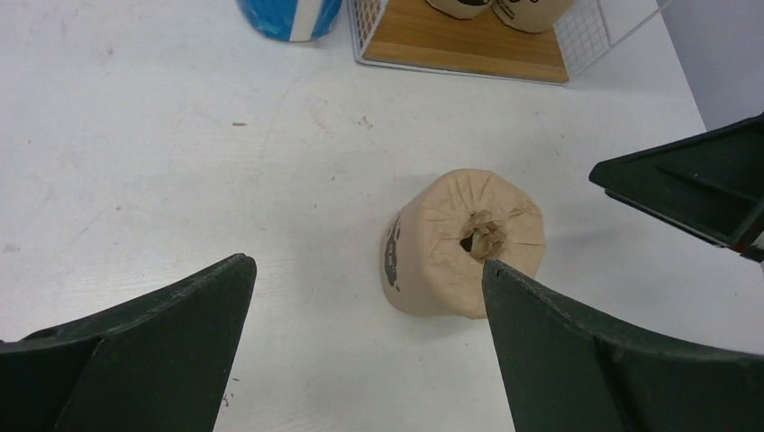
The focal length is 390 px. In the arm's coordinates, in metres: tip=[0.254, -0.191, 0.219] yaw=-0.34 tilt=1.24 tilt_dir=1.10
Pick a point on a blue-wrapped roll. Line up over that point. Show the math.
Blue-wrapped roll: pixel (290, 20)
Going straight down, the gripper lands at: (290, 313)
Error right in the image ≈ -0.029 m
Error up in the image ≈ 0.271 m
Image right, in the arm's axes = (cos(yaw), sin(yaw)) = (cos(-0.34), sin(-0.34)) = (0.943, -0.333)
Image up, in the arm's axes = (-sin(yaw), cos(yaw)) = (0.333, 0.943)
Move = error right · image right + error up · image up = -0.029 · (0.943, -0.333) + 0.271 · (0.333, 0.943) = (0.063, 0.265) m
Target = tip + move = (0.254, -0.191) + (0.063, 0.265) = (0.317, 0.074) m
Distance to move = √(0.063² + 0.265²) = 0.272 m
Lined up before the move (within 0.02 m)? 0.272 ≥ 0.02, so no
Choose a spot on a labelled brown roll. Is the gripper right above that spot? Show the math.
Labelled brown roll: pixel (470, 220)
Going straight down, the gripper lands at: (290, 313)
Error right in the image ≈ 0.112 m
Error up in the image ≈ 0.062 m
Image right, in the arm's axes = (cos(yaw), sin(yaw)) = (cos(-0.34), sin(-0.34)) = (0.943, -0.333)
Image up, in the arm's axes = (-sin(yaw), cos(yaw)) = (0.333, 0.943)
Move = error right · image right + error up · image up = 0.112 · (0.943, -0.333) + 0.062 · (0.333, 0.943) = (0.126, 0.021) m
Target = tip + move = (0.254, -0.191) + (0.126, 0.021) = (0.380, -0.170) m
Distance to move = √(0.126² + 0.021²) = 0.128 m
Lined up (within 0.02 m)? 0.128 ≥ 0.02, so no
